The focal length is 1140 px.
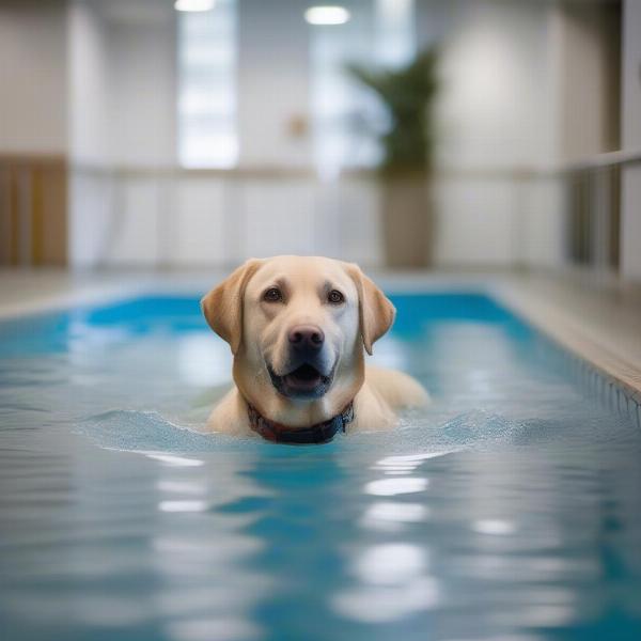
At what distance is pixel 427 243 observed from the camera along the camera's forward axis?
48.0 ft

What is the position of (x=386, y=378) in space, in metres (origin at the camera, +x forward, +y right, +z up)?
(4.34, 0.25, -0.22)

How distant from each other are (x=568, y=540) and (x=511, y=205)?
41.2ft

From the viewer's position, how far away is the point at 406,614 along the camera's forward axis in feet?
5.92

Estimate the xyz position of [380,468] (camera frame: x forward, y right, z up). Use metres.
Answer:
(3.00, 0.16, -0.39)

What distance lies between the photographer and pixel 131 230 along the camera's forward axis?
14688mm

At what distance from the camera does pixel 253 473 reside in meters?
2.92

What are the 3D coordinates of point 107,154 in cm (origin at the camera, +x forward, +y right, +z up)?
(1497, -280, 218)

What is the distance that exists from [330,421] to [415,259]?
11531mm

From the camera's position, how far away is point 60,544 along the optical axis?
222cm

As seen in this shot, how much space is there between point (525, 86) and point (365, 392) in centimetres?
1194

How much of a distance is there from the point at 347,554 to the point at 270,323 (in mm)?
986

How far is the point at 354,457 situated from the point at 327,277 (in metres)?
0.50

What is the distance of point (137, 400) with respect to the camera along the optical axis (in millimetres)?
4676

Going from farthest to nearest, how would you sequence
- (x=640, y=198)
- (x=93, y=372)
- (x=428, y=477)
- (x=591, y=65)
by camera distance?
1. (x=591, y=65)
2. (x=640, y=198)
3. (x=93, y=372)
4. (x=428, y=477)

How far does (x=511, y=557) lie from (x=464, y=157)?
13.1 m

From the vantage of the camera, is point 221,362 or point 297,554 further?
point 221,362

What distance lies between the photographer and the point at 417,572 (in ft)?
6.67

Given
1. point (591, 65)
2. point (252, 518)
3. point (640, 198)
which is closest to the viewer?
point (252, 518)

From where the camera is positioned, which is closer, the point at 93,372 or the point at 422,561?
the point at 422,561

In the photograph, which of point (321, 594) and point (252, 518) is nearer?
point (321, 594)

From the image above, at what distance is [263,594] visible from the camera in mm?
1914

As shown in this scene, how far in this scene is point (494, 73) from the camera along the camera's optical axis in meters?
14.8
